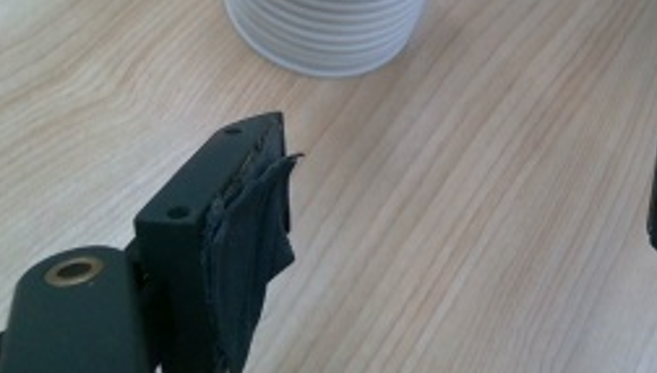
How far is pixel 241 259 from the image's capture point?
0.087 metres

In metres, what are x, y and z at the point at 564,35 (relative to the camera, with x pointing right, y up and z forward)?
(0.099, 0.063, 0.222)

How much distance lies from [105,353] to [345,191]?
5.05 inches

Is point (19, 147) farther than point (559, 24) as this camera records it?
No

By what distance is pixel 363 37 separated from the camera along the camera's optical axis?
18.3 centimetres

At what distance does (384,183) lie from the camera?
189mm

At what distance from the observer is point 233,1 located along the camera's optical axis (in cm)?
19.7

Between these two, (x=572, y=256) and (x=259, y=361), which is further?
(x=572, y=256)

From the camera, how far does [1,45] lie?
0.629 feet

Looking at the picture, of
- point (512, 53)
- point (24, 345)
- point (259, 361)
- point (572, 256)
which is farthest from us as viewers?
point (512, 53)

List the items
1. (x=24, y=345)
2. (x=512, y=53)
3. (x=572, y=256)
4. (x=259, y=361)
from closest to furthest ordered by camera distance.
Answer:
1. (x=24, y=345)
2. (x=259, y=361)
3. (x=572, y=256)
4. (x=512, y=53)

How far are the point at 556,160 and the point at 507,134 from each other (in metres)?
0.021

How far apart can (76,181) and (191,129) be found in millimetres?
35

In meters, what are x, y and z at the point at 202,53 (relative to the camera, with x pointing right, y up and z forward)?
(-0.042, 0.046, 0.199)

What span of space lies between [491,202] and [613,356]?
2.50 inches

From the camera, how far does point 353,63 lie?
0.643 ft

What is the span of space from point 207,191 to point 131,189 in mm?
108

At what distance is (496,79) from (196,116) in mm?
110

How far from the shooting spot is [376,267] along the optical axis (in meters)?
0.178

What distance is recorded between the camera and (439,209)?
0.616 feet

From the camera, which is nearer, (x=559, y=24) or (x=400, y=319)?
(x=400, y=319)

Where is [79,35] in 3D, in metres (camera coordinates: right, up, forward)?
(-0.081, 0.050, 0.196)

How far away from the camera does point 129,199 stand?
178 millimetres
